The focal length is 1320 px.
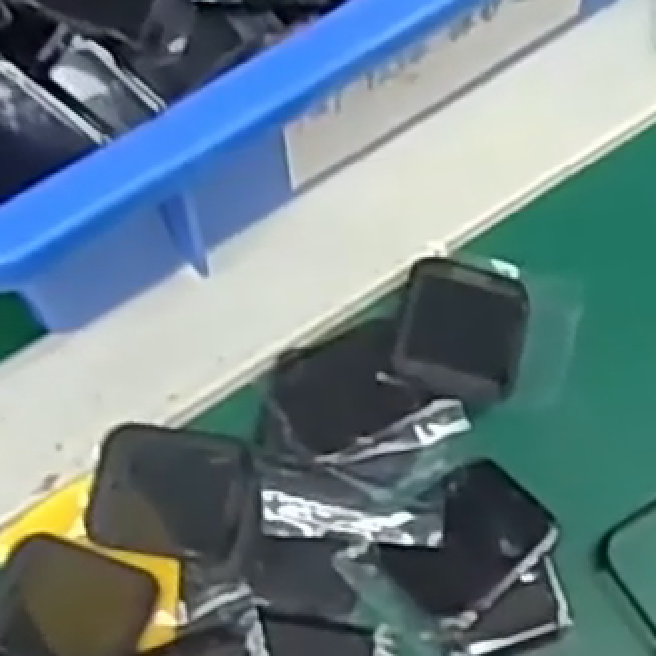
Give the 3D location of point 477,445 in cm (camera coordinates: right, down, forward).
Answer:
(3.8, 3.0, 33.4)

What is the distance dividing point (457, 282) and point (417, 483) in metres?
0.056

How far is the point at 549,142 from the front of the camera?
37.2cm

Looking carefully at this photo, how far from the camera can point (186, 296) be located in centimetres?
34.9

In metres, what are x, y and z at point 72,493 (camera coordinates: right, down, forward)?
(-0.065, 0.042, 0.336)

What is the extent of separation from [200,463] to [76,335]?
0.048 meters

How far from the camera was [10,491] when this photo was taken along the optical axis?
1.117ft

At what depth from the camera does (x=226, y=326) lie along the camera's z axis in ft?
1.147

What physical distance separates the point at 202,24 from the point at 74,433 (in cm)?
10.9

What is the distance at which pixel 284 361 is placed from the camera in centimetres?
34.2

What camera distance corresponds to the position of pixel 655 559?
0.323 meters

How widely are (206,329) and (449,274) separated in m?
0.066

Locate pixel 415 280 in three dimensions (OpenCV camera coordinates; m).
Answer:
(0.023, -0.013, 0.351)

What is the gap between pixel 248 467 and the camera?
1.097 ft

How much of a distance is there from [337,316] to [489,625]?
9.0cm

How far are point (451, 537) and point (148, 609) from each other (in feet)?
0.249

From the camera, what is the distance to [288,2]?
0.335m

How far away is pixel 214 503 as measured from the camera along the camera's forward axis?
33.1 cm

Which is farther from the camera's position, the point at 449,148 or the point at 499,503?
the point at 449,148
